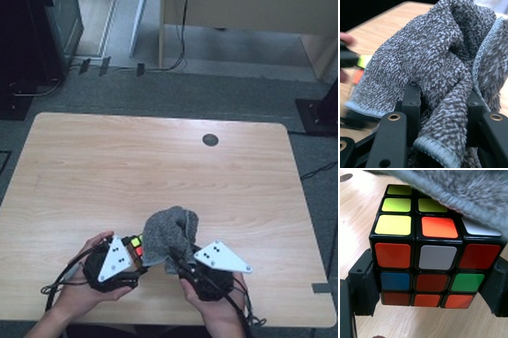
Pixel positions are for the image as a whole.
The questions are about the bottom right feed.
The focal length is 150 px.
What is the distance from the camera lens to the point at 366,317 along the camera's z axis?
0.157 m

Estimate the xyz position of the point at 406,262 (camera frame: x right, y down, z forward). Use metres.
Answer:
(-0.009, 0.004, 0.074)

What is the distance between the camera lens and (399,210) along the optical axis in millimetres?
76

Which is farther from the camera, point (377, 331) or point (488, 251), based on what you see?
point (377, 331)

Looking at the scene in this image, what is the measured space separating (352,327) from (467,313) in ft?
0.411

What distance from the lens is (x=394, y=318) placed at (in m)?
0.153

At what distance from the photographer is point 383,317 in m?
0.154

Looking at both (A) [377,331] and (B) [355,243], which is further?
(B) [355,243]

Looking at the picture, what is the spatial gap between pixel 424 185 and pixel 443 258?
36 millimetres

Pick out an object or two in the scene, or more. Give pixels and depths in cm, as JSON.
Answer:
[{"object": "puzzle cube", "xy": [431, 257], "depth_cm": 7.1}]

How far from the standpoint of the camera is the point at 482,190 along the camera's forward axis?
0.079 m

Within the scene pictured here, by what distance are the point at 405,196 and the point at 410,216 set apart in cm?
1.8

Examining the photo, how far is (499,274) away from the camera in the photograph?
7.5 centimetres

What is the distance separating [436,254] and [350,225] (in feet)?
0.786

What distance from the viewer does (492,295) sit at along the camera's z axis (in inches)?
3.24

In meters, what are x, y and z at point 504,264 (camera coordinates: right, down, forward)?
(0.041, 0.005, 0.080)

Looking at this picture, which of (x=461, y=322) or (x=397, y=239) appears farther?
(x=461, y=322)

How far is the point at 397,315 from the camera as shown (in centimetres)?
15.5
